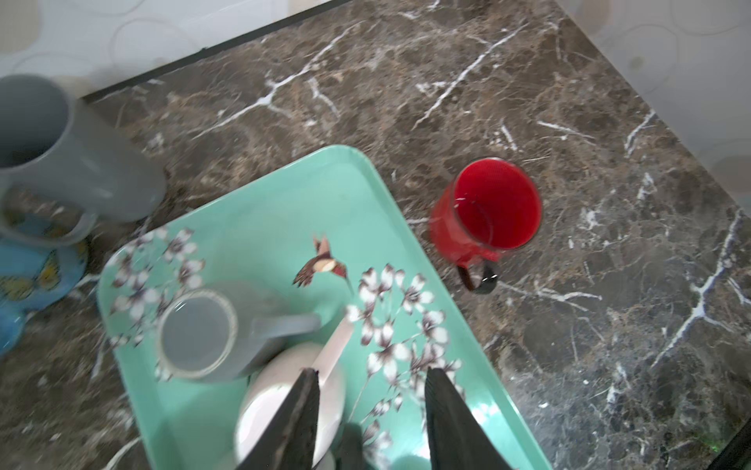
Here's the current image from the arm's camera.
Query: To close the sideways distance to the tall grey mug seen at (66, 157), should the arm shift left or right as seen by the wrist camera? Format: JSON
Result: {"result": "left"}
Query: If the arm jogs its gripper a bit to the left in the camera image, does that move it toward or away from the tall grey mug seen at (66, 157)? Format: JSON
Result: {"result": "toward"}
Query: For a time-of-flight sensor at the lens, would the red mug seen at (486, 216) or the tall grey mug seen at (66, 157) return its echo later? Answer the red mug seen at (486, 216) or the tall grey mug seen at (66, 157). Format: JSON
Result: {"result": "the red mug"}
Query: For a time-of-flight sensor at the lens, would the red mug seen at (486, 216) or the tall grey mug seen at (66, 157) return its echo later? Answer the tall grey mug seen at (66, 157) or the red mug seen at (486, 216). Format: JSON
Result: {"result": "the red mug"}
